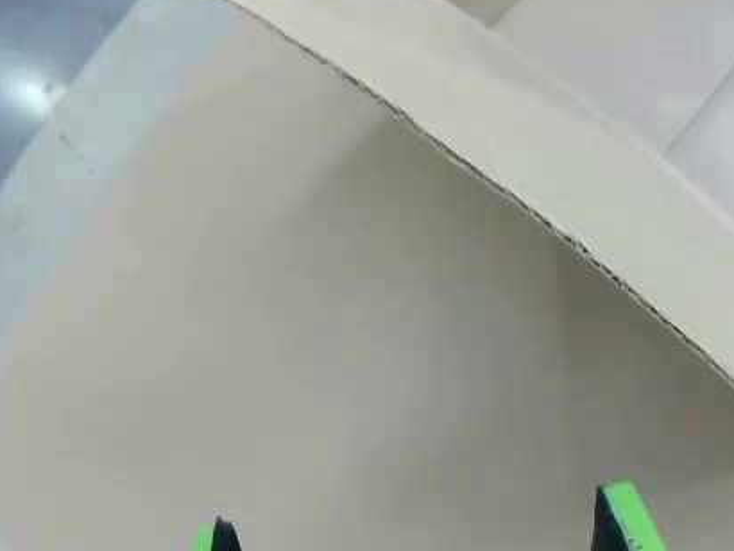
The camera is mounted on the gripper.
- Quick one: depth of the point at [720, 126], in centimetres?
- approximately 32.0 cm
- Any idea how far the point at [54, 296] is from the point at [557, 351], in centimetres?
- approximately 33.8 cm
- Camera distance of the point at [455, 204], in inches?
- approximately 14.0 in
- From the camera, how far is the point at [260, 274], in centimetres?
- approximately 38.3 cm
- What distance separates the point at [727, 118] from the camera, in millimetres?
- approximately 319 mm
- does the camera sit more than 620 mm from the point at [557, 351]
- no
